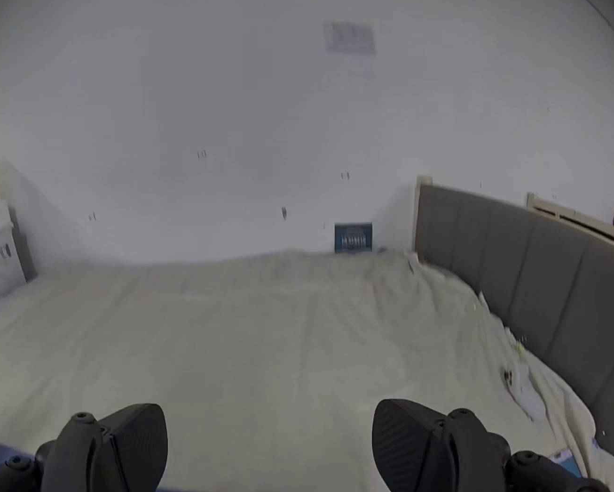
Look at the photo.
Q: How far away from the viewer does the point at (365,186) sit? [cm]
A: Somewhere near 116.7 cm.
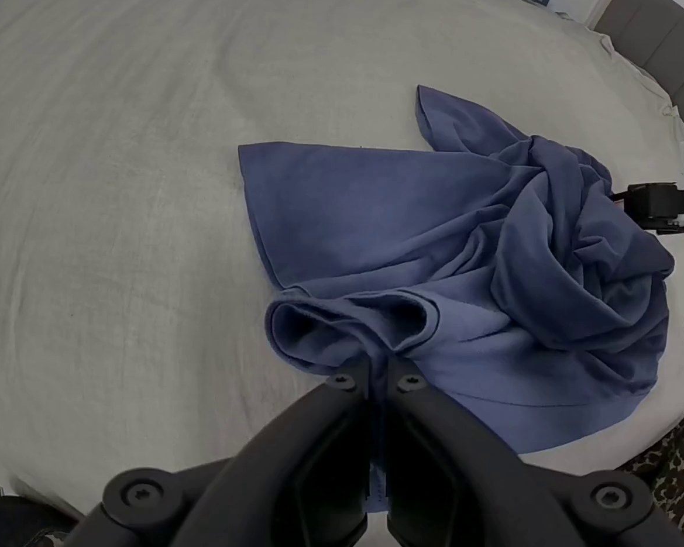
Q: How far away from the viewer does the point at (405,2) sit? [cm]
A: Somewhere near 44.1 cm.
